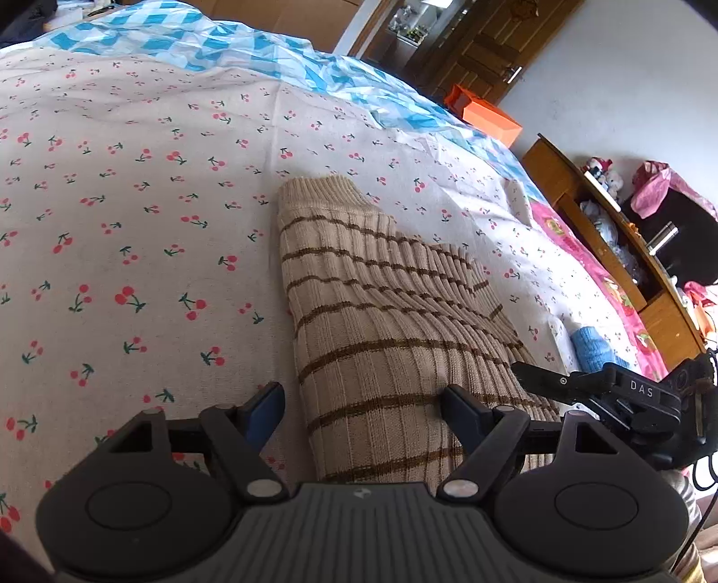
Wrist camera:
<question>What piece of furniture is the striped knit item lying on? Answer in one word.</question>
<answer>Bed</answer>
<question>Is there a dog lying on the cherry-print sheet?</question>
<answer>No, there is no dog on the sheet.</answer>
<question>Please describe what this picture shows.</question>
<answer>A black gripper is held over a beige knit garment with brown stripes on a cherry-print sheet, with a wooden door and a cluttered wooden shelf unit in the background.</answer>
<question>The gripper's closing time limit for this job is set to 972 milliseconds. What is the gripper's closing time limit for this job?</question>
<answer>The closing time limit is 972 milliseconds.</answer>
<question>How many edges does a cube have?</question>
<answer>A cube has twelve edges.</answer>
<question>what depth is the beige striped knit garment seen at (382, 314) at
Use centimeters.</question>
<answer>approximately 16.7 centimeters</answer>
